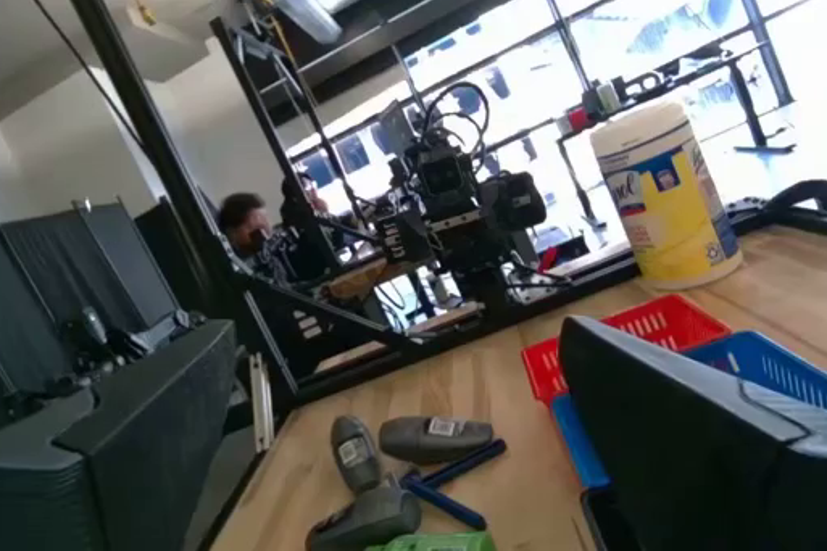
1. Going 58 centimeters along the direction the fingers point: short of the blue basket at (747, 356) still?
No.
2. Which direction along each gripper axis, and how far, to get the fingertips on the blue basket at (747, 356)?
0.271 meters to the right, 0.144 meters down, 0.236 meters forward.
